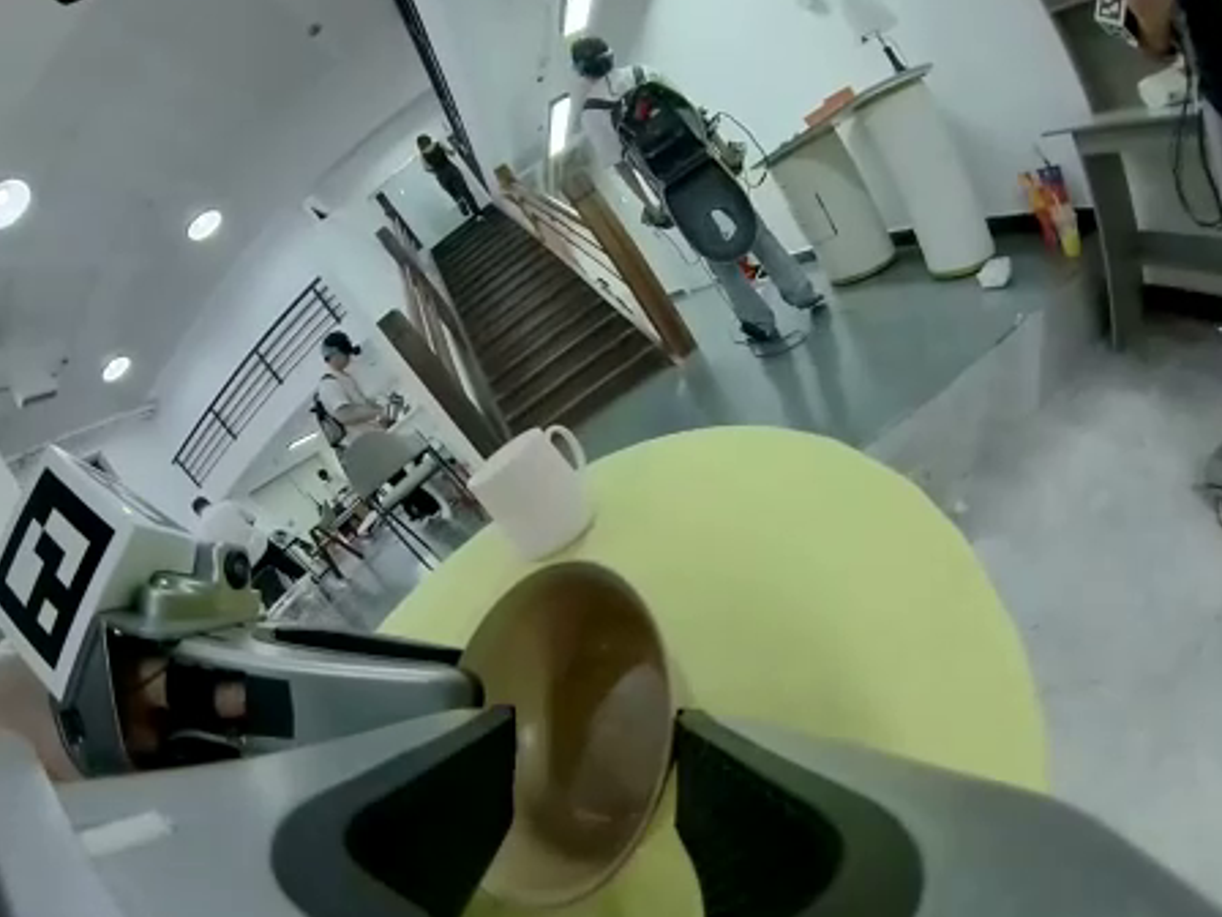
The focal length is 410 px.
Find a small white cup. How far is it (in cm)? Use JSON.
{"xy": [527, 487], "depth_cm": 32.7}
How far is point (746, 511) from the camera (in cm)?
24.7
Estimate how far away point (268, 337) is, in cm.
492.9
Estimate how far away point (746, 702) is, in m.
0.15
